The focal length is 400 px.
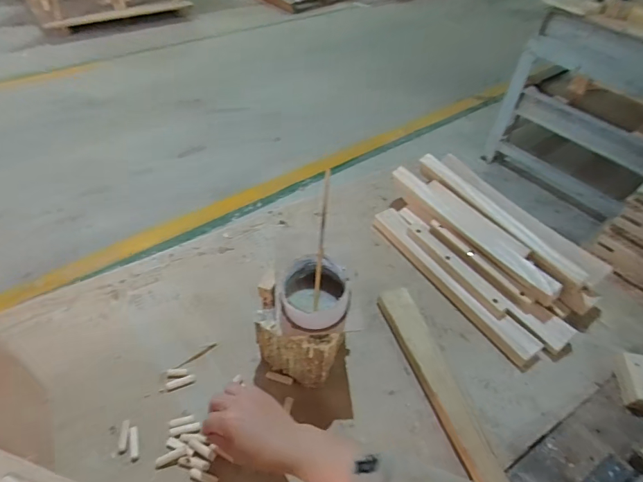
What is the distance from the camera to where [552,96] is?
89.34 inches

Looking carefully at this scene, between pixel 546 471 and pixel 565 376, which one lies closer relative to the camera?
pixel 546 471

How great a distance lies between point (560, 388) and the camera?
0.621 metres

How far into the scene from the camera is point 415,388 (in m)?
0.602

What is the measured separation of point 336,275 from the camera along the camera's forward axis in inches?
20.30

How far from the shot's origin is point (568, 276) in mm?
644

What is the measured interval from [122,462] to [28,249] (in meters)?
1.648

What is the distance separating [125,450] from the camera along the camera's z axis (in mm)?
527

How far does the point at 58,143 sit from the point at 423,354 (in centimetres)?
250.0

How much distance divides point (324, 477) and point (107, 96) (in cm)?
271.2

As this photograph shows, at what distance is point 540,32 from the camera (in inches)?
75.72

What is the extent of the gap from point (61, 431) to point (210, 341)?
223mm

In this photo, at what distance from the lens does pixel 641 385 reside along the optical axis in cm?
61.7

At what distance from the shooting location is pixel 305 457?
0.407m

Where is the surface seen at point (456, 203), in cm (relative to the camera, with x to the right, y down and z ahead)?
(25.6, -7.1, 75.4)

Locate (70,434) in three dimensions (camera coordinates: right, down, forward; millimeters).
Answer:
(-337, 260, 536)

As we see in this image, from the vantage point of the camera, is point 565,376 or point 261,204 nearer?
point 565,376

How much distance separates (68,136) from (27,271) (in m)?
1.041

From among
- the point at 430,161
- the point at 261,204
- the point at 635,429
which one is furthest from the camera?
the point at 261,204

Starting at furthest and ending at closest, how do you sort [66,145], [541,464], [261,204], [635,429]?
[66,145], [261,204], [635,429], [541,464]

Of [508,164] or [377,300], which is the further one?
[508,164]

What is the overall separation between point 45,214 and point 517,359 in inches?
82.60

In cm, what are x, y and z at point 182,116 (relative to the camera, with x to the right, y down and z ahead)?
(-86.1, -77.1, 247.5)
